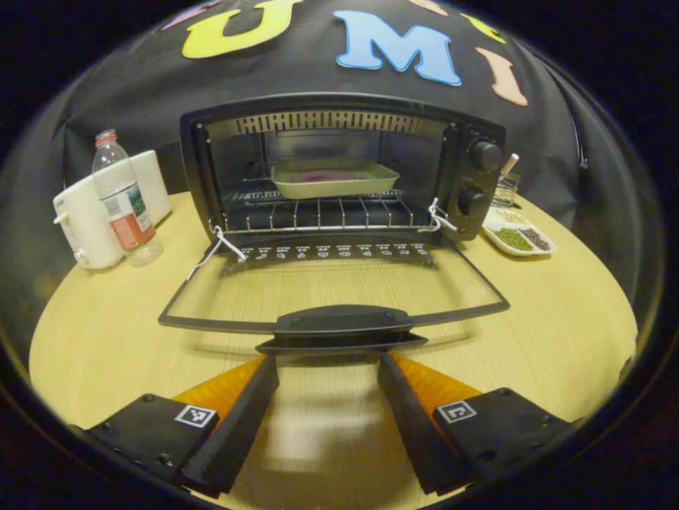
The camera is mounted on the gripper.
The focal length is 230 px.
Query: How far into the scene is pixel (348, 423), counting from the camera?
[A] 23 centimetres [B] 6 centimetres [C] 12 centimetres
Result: [C] 12 centimetres
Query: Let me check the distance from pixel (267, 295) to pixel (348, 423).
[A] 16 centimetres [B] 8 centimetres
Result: [A] 16 centimetres
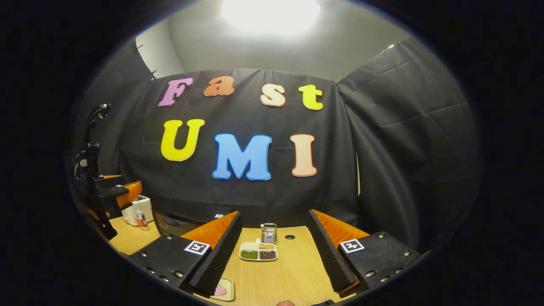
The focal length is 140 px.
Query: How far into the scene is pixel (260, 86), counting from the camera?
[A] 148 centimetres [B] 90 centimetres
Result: [B] 90 centimetres
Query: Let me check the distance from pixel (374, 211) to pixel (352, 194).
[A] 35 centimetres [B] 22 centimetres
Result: [B] 22 centimetres
